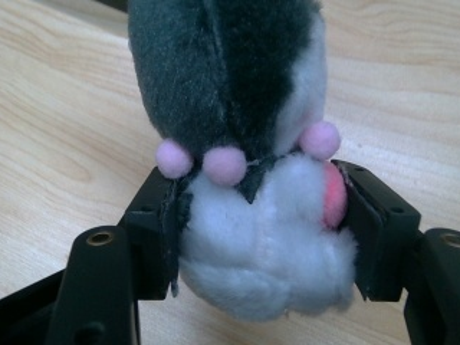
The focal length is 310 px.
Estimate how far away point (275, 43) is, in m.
0.07
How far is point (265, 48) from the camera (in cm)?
6.5
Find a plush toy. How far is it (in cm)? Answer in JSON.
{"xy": [229, 55], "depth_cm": 6.5}
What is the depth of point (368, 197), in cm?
8.1
